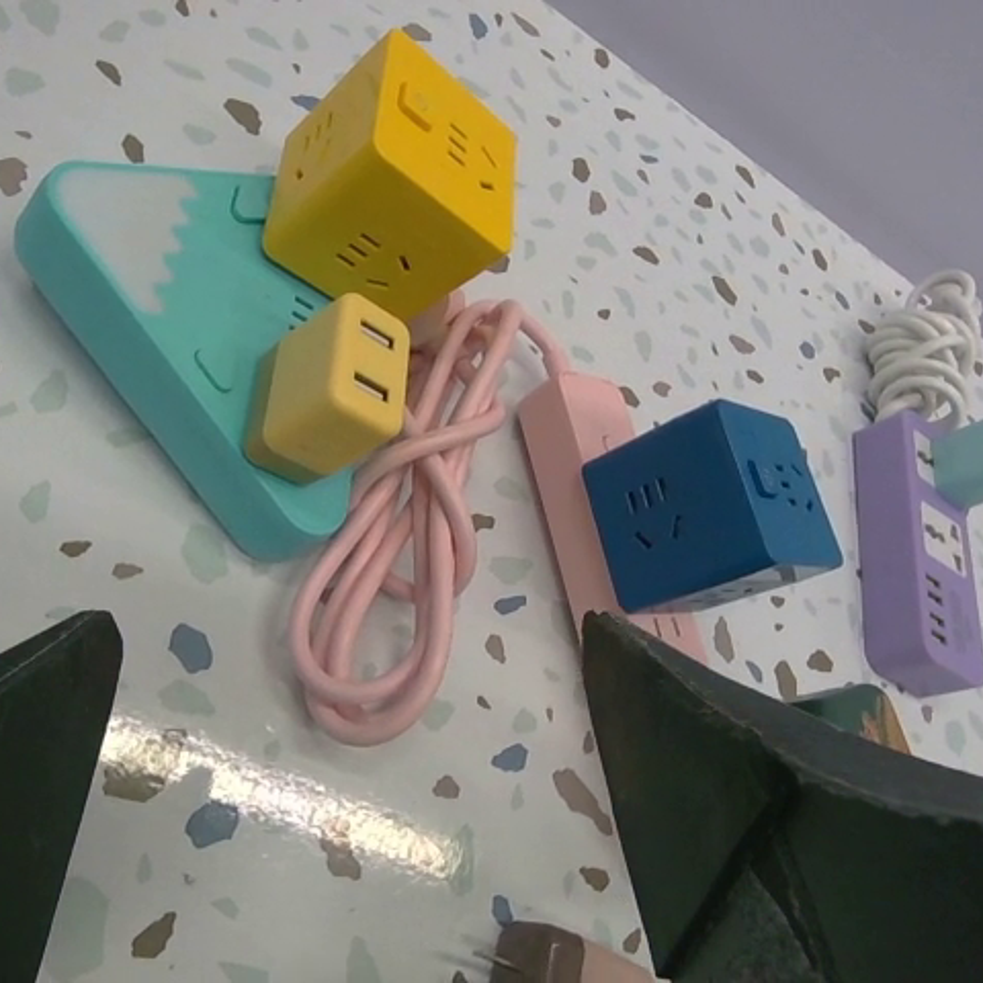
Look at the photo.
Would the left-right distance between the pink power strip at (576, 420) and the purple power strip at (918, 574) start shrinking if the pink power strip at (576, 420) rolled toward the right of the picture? yes
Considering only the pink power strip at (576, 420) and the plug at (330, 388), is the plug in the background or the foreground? the foreground
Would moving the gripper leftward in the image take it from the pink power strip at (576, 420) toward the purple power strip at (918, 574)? no
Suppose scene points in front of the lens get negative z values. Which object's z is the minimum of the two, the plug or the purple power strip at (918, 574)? the purple power strip
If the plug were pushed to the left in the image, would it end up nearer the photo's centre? no
